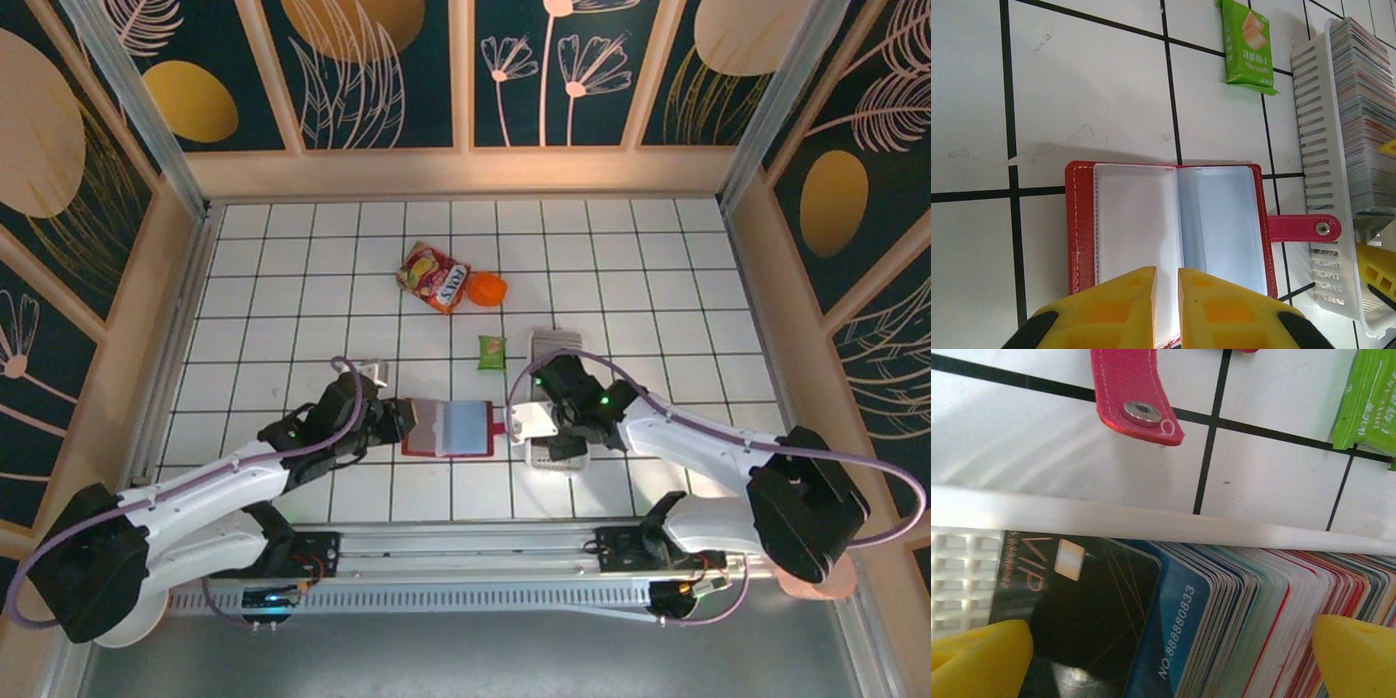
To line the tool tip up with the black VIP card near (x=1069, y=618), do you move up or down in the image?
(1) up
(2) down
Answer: 1
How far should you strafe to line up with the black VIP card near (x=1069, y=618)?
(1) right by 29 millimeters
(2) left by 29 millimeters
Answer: 2
